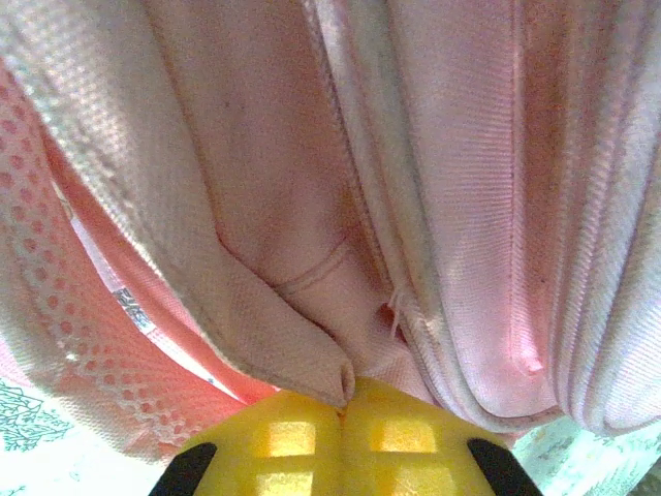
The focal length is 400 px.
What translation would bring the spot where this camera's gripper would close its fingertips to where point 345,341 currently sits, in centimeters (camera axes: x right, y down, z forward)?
(0.1, -1.2, 0.2)

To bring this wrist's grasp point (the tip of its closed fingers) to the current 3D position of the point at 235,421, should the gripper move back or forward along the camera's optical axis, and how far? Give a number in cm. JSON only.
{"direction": "back", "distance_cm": 2.3}

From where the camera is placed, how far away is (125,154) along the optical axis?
2.51 inches

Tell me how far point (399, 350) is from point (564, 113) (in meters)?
0.066

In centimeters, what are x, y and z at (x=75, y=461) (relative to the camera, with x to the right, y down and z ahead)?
(-11.5, 9.5, 17.7)

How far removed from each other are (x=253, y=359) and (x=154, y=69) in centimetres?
5.5

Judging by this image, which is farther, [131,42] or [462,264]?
[462,264]

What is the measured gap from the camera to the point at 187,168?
0.071 meters

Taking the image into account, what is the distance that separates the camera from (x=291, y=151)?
0.283 ft

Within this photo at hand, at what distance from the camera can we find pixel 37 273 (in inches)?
3.03

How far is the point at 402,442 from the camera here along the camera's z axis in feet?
0.221

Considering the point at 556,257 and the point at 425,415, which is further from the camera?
the point at 556,257

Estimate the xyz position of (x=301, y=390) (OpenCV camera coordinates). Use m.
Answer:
(-0.007, 0.028, 0.080)

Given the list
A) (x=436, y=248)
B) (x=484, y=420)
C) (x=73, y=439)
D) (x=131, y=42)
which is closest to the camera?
(x=131, y=42)

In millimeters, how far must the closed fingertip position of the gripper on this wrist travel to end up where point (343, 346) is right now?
11

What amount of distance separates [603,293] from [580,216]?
21mm

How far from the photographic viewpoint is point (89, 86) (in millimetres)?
59

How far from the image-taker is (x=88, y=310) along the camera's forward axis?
0.085 metres

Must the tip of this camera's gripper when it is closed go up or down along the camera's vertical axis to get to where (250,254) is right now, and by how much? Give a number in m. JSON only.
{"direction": "up", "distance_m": 0.033}

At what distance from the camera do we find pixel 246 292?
3.35 inches

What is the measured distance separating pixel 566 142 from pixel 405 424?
6.2cm

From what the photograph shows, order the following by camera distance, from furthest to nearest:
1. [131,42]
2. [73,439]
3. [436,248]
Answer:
[73,439]
[436,248]
[131,42]

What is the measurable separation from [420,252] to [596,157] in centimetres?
3.9

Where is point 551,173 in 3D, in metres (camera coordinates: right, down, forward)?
(0.046, -0.016, 0.084)

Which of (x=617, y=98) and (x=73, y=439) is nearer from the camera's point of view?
(x=617, y=98)

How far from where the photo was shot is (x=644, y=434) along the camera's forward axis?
50.5 centimetres

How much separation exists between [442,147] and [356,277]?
0.116 feet
